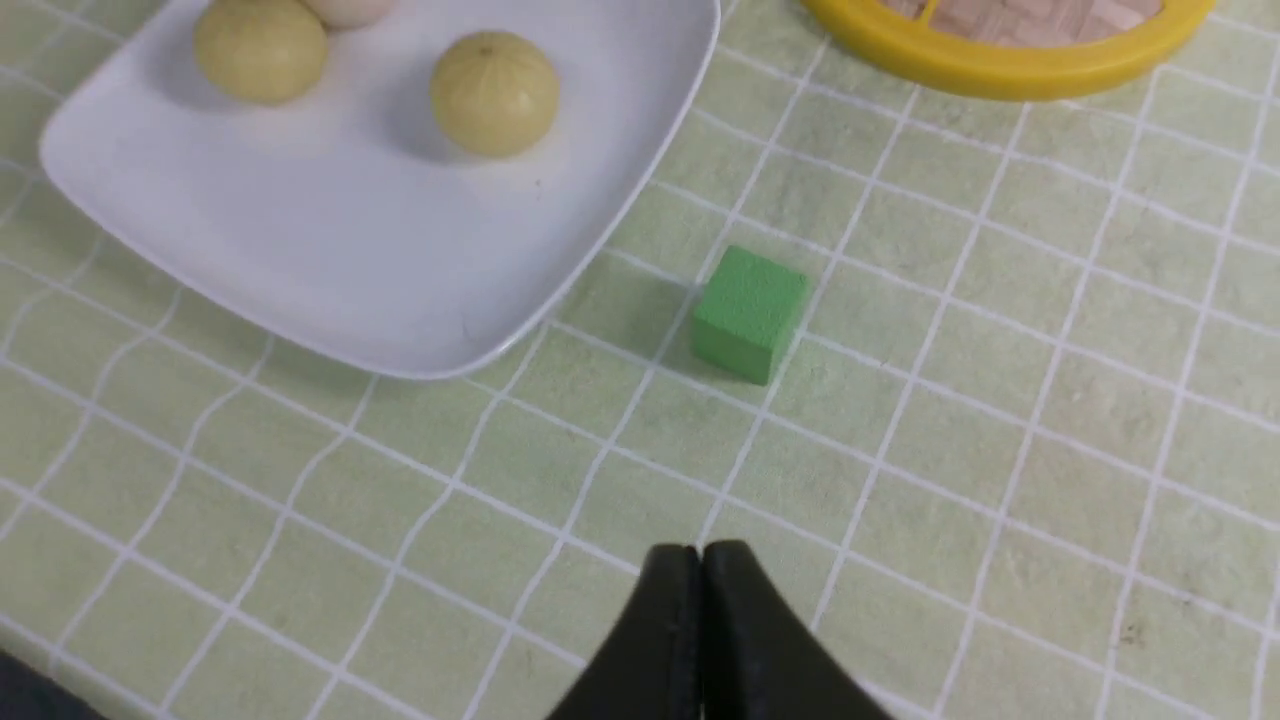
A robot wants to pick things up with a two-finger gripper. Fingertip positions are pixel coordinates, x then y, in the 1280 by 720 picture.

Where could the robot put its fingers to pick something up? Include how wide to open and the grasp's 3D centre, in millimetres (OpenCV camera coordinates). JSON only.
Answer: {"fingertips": [[683, 300], [810, 356]], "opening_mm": 56, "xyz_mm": [35, -20, 366]}

